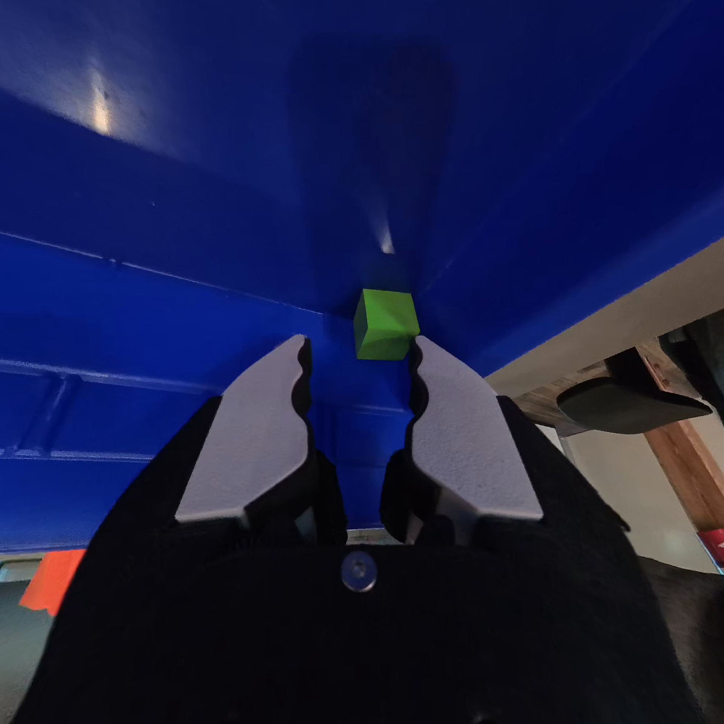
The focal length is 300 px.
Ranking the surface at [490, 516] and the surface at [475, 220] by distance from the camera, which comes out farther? The surface at [475, 220]
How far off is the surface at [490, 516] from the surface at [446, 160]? 105 millimeters
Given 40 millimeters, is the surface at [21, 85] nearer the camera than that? No
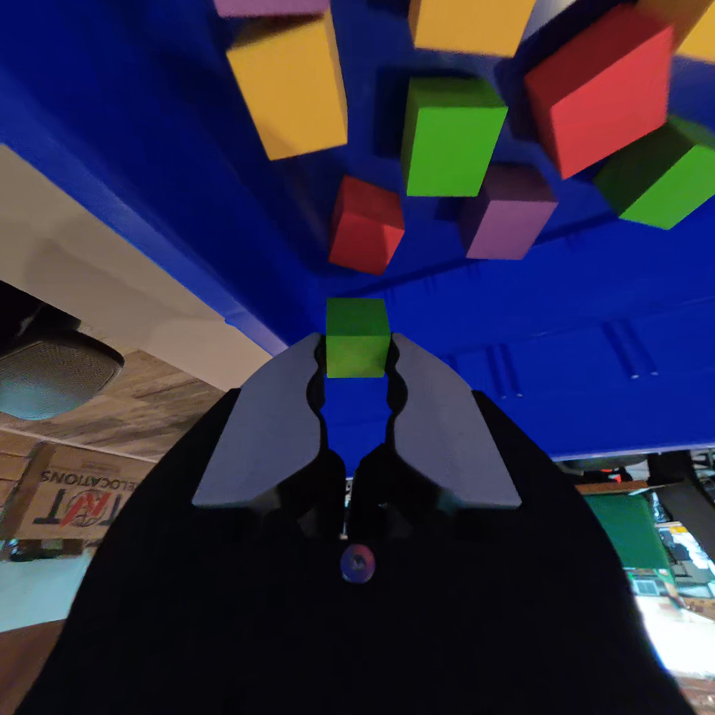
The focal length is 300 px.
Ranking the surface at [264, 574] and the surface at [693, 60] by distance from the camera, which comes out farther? The surface at [693, 60]
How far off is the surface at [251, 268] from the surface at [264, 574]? 106 millimeters
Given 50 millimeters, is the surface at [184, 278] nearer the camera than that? No
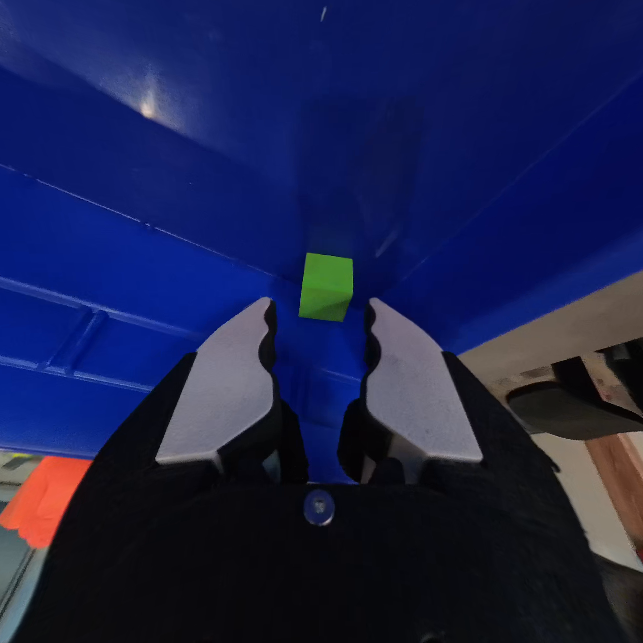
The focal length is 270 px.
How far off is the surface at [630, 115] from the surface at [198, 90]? 135 millimeters
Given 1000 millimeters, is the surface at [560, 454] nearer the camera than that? No
